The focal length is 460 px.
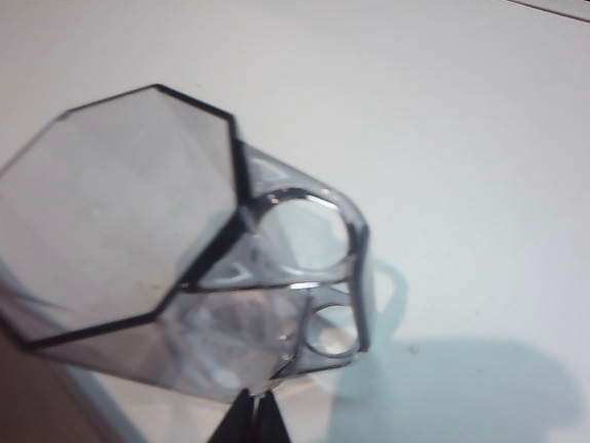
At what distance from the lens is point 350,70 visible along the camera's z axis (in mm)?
273

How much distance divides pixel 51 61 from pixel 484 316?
354 millimetres

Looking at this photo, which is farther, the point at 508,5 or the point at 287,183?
the point at 508,5

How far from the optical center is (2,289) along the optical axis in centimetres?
11.7

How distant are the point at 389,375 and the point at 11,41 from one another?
0.41m

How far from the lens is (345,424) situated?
0.17 metres

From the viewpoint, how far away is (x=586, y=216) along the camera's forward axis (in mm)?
192

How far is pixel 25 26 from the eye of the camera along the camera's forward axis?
402 millimetres

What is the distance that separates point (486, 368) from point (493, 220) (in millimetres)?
64

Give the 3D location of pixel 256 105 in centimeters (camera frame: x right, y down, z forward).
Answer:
(-2.3, -6.9, 27.8)

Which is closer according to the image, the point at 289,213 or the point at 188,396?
the point at 188,396

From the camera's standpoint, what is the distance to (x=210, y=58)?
313 millimetres

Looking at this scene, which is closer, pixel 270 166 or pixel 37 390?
pixel 37 390

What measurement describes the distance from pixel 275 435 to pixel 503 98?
211 millimetres

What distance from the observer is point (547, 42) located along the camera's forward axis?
24.6cm

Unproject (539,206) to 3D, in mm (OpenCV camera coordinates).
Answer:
(105, -7, 199)

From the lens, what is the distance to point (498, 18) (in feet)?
0.87
